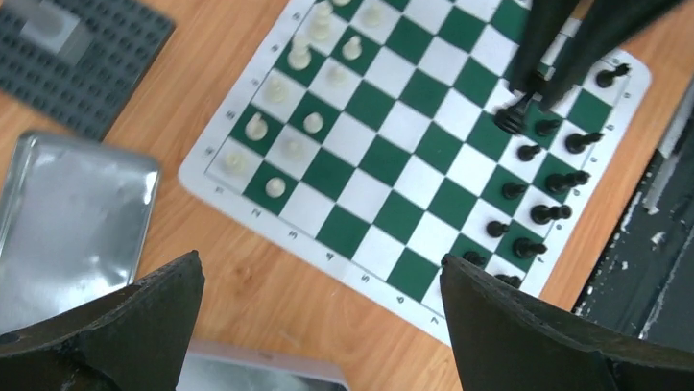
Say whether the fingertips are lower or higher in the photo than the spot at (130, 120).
Lower
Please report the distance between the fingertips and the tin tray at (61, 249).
29.3 cm
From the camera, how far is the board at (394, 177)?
37.4 cm
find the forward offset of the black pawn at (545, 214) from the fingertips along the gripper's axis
15.4 cm
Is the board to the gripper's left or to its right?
Right
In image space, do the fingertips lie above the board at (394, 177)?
No
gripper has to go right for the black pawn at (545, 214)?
Yes
